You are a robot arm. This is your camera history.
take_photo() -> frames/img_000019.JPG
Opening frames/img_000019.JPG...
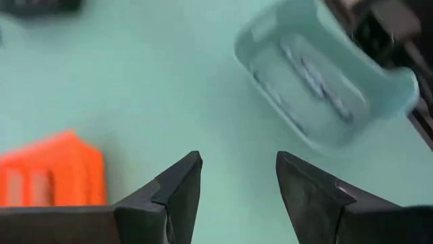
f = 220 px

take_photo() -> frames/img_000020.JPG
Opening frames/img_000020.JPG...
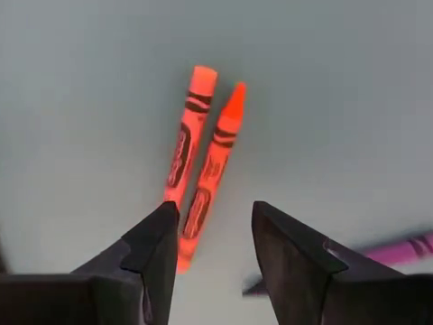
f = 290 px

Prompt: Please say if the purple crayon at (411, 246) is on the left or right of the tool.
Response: Right

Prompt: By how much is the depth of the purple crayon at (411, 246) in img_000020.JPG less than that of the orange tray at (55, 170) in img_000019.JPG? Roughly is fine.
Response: 18 centimetres

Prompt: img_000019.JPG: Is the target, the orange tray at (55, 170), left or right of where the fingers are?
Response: Left

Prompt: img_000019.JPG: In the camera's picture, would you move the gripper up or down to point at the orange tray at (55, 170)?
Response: Down

